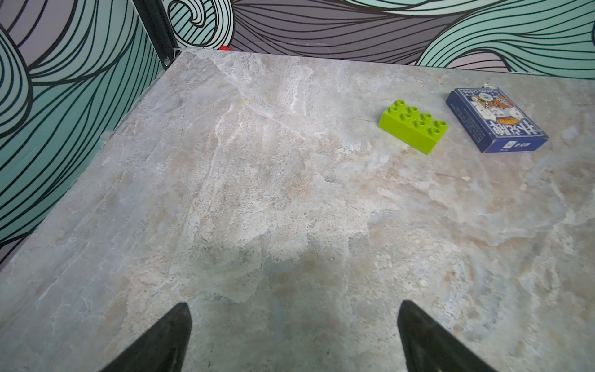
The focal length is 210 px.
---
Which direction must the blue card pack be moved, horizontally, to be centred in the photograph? left
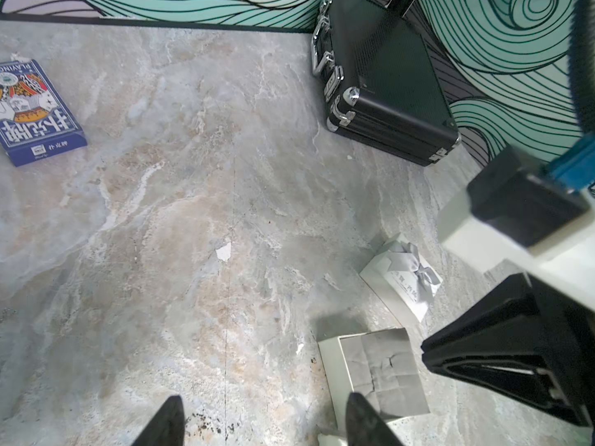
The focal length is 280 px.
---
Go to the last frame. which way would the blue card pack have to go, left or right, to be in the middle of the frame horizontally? right
